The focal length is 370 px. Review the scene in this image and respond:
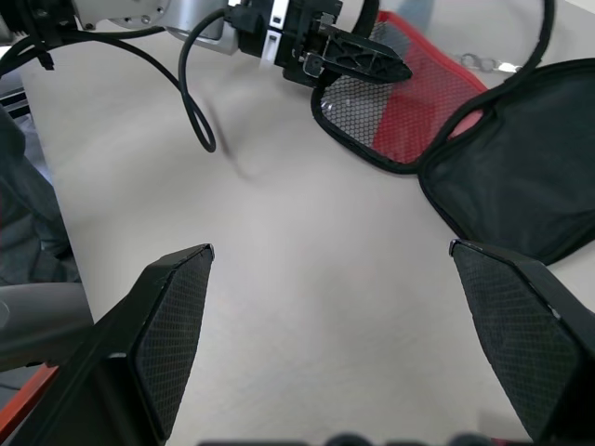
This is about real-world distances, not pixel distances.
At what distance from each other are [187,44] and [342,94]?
0.417ft

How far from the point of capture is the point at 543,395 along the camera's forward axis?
6.6 centimetres

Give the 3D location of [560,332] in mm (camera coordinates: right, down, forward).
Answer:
(46, 19, 62)

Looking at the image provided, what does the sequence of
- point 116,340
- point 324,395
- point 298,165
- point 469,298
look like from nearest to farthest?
point 116,340 < point 469,298 < point 324,395 < point 298,165

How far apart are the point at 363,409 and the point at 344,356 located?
0.030 metres

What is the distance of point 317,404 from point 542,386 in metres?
0.163

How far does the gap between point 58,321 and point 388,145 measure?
0.411 meters

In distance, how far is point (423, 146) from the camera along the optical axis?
28.5 centimetres

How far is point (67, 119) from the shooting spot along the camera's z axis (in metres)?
0.348

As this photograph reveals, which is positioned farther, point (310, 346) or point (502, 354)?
point (310, 346)

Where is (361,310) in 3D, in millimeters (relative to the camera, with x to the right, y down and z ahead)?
(44, 55, 232)

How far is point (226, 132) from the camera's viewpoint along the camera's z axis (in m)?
0.314

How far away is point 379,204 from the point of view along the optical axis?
10.51 inches

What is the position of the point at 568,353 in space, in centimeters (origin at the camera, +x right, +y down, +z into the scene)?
(4.6, 2.2, 6.0)

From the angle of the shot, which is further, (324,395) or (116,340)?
(324,395)

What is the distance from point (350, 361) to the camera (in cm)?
21.9

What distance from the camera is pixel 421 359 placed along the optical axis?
216 mm

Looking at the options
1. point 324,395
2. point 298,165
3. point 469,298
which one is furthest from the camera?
point 298,165

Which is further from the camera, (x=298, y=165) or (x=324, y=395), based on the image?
(x=298, y=165)

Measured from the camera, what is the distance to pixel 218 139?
12.28 inches

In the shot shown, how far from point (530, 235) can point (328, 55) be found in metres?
0.186

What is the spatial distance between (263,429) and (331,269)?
10.3 centimetres

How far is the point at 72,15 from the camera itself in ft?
0.761
